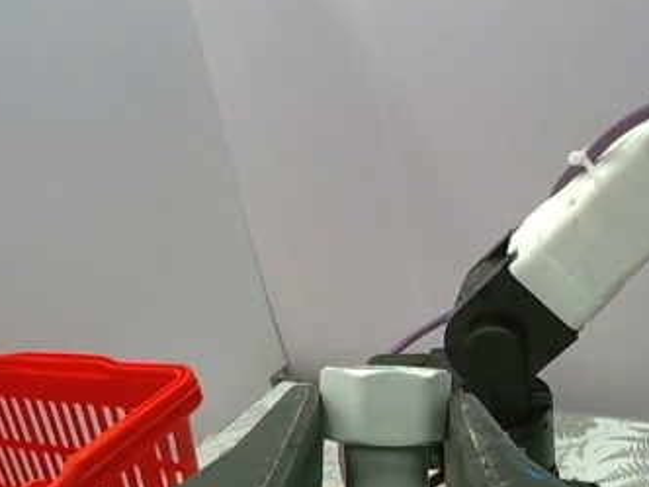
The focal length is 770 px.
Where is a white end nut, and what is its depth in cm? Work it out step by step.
Pixel: (378, 405)
Edge pixels: (323, 406), (446, 406)
Apparent size = 446 - 323 = 123 px
Actual size ≈ 2.2 cm
Depth = focal length · actual size / apparent size = 770 · 2.2 / 123 = 13.8 cm
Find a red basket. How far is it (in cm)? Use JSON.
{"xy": [43, 444], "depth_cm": 63.7}
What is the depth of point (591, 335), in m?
0.84
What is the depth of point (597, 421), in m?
0.81
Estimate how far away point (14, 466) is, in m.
0.67
